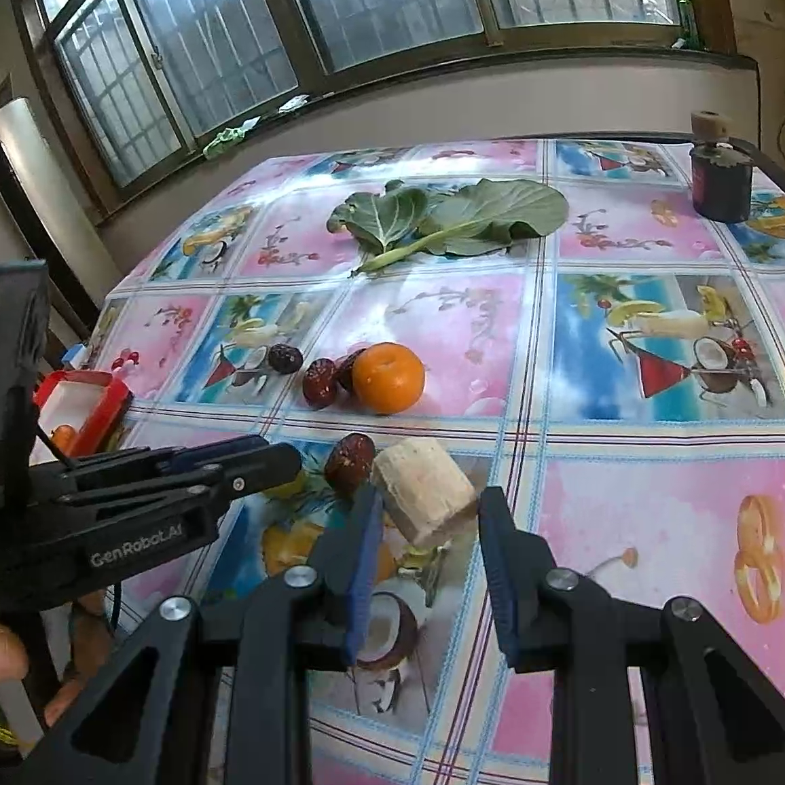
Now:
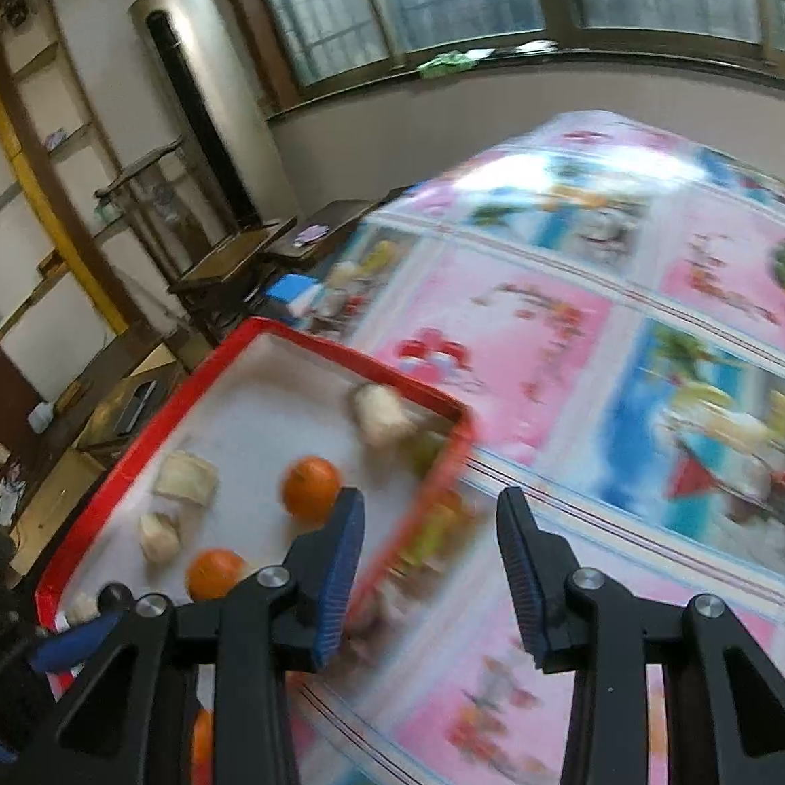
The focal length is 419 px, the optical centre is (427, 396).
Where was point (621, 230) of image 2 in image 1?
[223, 249]
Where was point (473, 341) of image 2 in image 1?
[142, 347]
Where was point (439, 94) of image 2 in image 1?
[223, 169]
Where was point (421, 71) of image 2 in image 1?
[205, 153]
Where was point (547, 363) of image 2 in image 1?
[171, 344]
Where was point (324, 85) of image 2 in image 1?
[138, 183]
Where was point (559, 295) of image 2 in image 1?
[182, 304]
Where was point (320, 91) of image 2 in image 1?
[135, 189]
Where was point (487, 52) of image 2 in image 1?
[256, 120]
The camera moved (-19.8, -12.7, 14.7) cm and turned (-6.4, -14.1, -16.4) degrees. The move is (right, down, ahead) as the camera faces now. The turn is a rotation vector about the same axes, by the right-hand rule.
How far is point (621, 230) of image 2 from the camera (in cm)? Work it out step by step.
In image 1: (223, 249)
Lens distortion: too large to triangulate
Estimated depth ≈ 26.0 cm
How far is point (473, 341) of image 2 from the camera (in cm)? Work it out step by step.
In image 1: (142, 347)
Lens distortion: too large to triangulate
Estimated depth ≈ 25.5 cm
